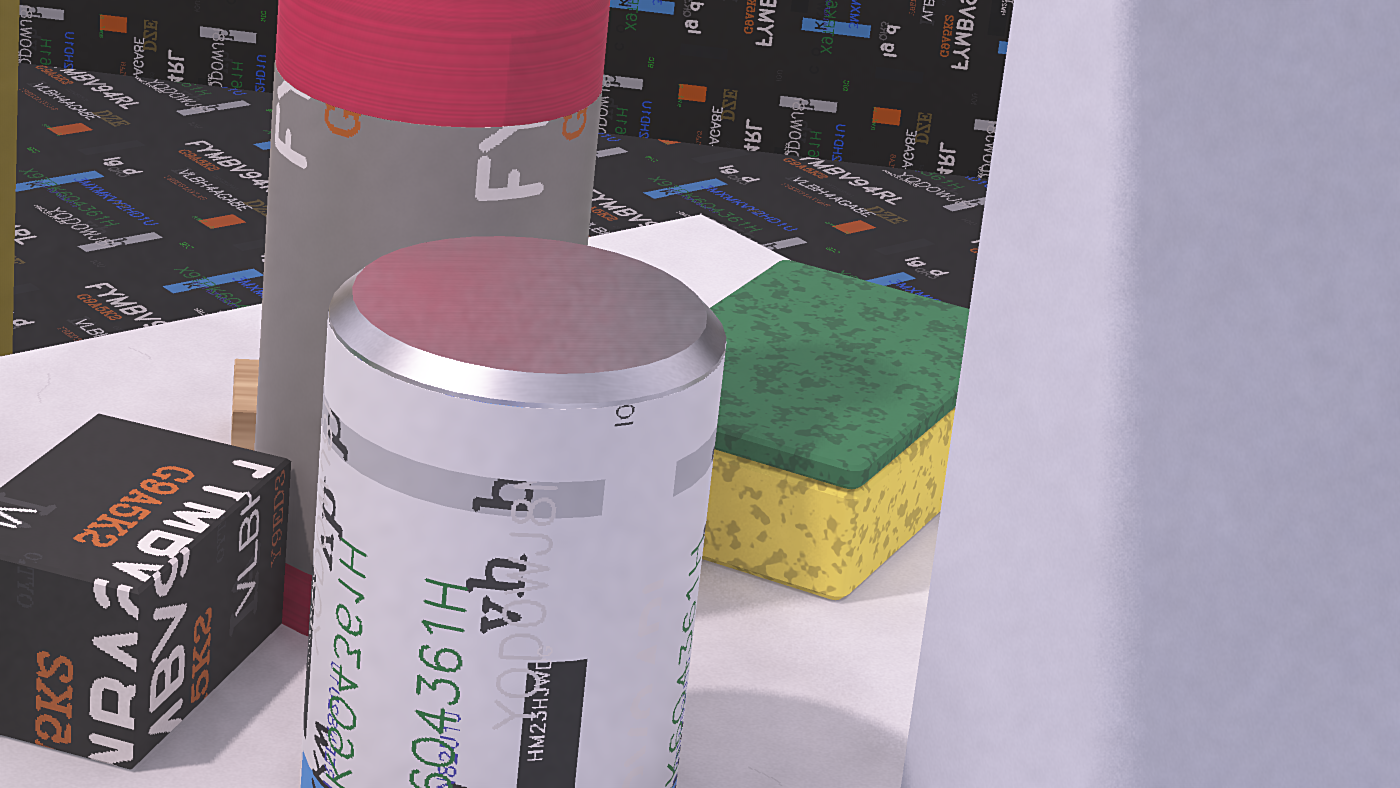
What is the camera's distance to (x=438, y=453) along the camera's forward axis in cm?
59.4

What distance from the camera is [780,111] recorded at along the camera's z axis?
3.25 meters

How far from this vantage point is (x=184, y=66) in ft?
10.75

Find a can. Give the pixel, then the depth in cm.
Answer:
(508, 519), 59.6 cm

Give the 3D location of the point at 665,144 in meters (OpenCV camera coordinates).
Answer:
(-0.034, -0.243, 3.260)

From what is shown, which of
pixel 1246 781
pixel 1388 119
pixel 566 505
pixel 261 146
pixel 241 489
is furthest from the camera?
pixel 261 146

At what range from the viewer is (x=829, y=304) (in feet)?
2.75

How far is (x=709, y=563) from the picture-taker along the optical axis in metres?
0.78

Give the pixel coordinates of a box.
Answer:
(133, 583)

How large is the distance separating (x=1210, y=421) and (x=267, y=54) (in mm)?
2776

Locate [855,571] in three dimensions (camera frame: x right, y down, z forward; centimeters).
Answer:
(3.6, 4.1, 76.3)

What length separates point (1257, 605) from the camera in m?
0.55

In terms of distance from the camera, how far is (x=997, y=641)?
0.62 m

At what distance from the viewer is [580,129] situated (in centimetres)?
69.1

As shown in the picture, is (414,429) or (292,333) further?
(292,333)

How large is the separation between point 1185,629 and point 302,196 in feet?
0.71

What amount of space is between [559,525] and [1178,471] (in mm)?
111

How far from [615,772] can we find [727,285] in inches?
12.83

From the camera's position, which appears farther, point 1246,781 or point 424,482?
point 424,482
